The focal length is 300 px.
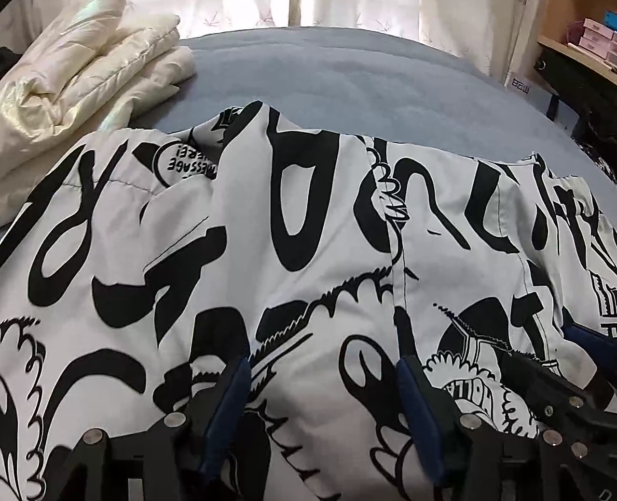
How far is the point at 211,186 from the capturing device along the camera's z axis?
0.140 m

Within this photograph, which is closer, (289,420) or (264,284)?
(289,420)

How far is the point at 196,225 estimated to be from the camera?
0.129m

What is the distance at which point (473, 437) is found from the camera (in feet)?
0.190

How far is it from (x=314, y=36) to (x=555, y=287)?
2.661ft

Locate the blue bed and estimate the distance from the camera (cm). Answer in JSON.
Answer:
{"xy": [345, 73], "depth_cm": 38.4}

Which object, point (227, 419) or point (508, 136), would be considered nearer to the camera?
point (227, 419)

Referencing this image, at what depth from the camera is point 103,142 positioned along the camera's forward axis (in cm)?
16.3

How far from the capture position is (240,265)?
0.120 m

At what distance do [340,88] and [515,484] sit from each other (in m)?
0.389

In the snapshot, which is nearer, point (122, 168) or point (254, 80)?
point (122, 168)

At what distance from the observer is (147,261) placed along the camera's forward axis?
0.407 ft

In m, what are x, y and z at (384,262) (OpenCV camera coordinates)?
(0.032, 0.005, 0.124)

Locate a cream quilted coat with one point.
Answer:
[65, 102]

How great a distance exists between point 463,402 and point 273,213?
115 millimetres

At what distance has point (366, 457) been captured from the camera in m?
0.078

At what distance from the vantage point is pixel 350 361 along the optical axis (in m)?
0.099

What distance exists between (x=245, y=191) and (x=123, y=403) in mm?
107

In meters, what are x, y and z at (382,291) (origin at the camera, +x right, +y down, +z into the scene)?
(0.030, 0.017, 0.119)
